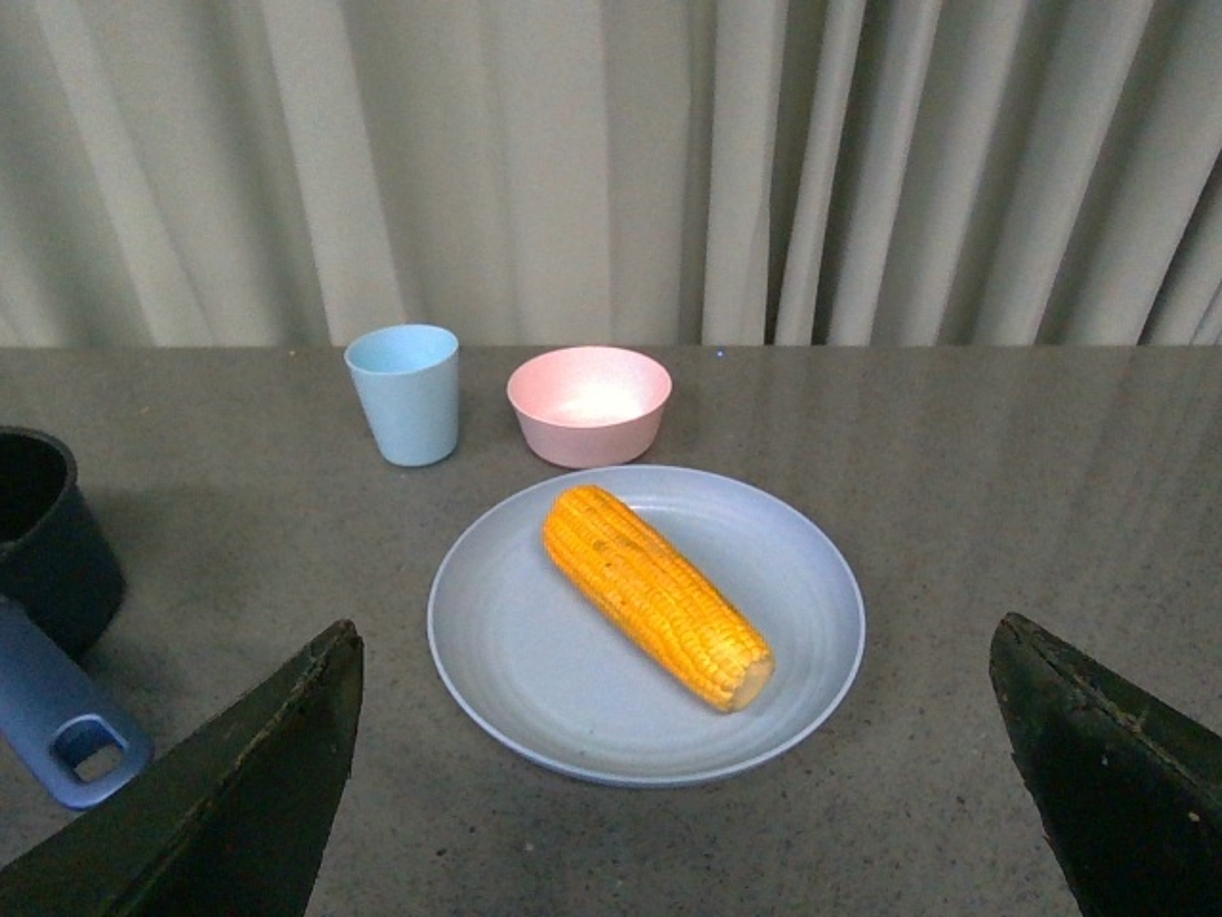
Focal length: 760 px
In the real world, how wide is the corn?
approximately 47mm
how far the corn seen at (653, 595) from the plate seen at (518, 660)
approximately 80mm
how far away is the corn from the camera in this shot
approximately 369mm
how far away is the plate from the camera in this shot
approximately 388mm
